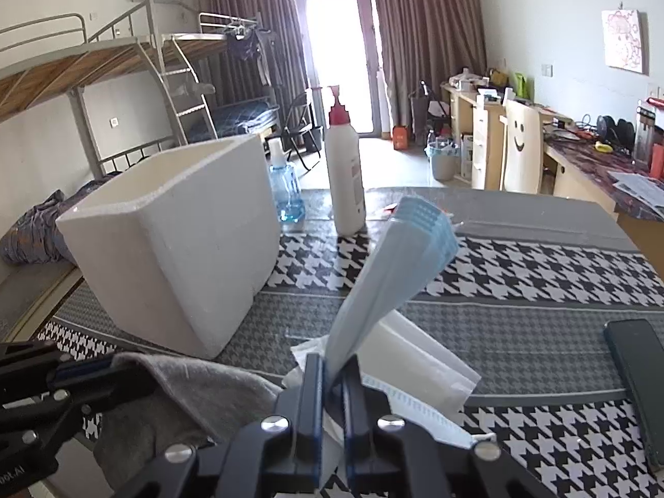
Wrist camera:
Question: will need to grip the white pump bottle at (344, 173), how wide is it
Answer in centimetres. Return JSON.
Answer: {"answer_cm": 4.2}

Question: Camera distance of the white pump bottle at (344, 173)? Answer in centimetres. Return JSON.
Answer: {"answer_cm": 37.1}

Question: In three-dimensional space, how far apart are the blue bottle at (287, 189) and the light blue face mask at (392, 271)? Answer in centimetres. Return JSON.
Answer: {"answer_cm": 37.4}

